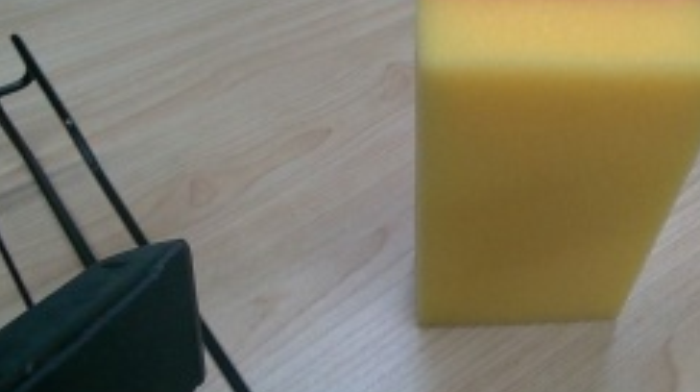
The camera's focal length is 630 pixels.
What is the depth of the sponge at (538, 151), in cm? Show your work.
Real size ≈ 6.6 cm
Endpoints: (420, 150), (696, 153)
Apparent size = √((696 - 420)² + (153 - 150)²) = 276 px
Distance = focal length × real size / apparent size = 630 × 6.6 / 276 = 15.1 cm
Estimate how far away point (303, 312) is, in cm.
21.3
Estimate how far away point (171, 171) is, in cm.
24.7
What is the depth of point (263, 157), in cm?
25.4
